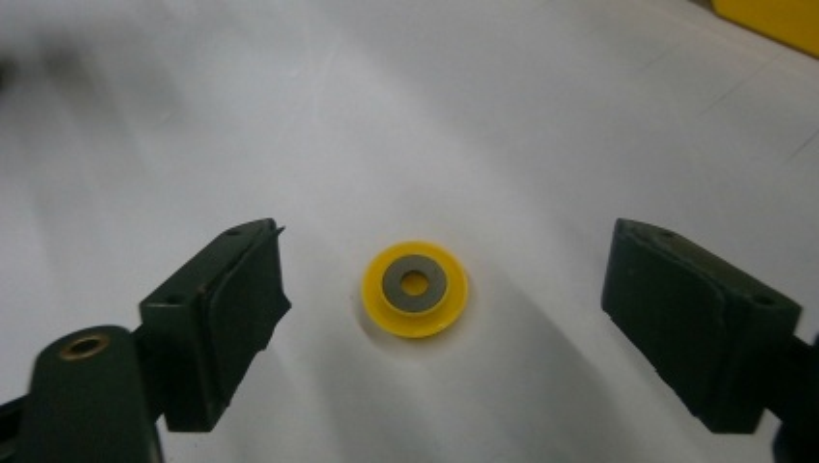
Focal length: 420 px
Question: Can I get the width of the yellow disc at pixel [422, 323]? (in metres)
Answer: The yellow disc at pixel [422, 323]: about 0.029 m.

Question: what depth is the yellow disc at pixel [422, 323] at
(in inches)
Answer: About 4.4 in.

